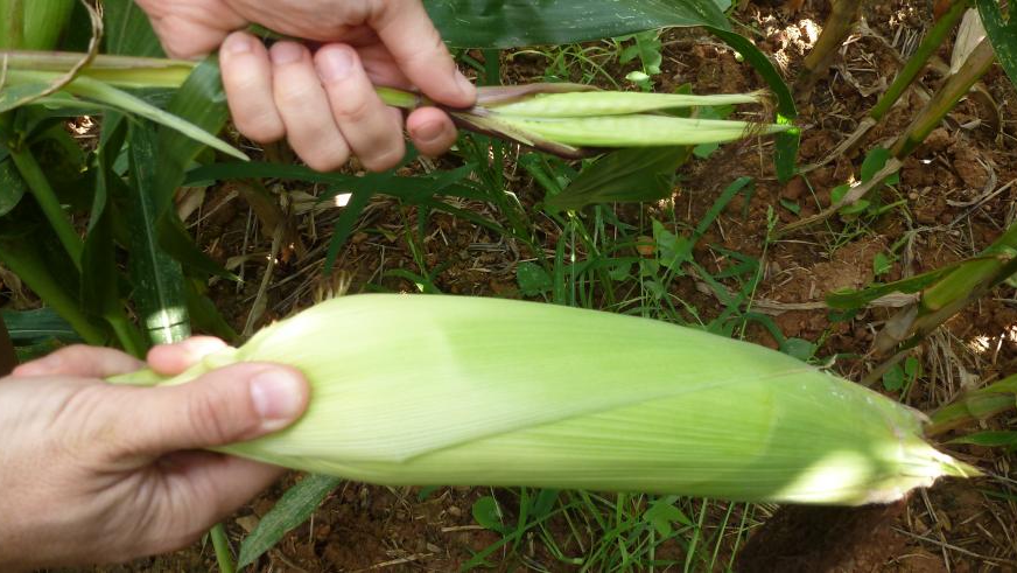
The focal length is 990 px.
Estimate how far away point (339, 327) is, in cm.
32.0
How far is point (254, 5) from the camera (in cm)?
37.6
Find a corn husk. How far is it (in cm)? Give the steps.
Pixel: (575, 405)
Opposite edges: (126, 376), (972, 469)
Apparent span = √((972 - 126)² + (469 - 376)²) = 851 px
Actual span ≈ 27.0 cm
Distance from the camera = focal length × actual span / apparent span = 990 × 27.0 / 851 = 31.4 cm
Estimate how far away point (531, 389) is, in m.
0.303
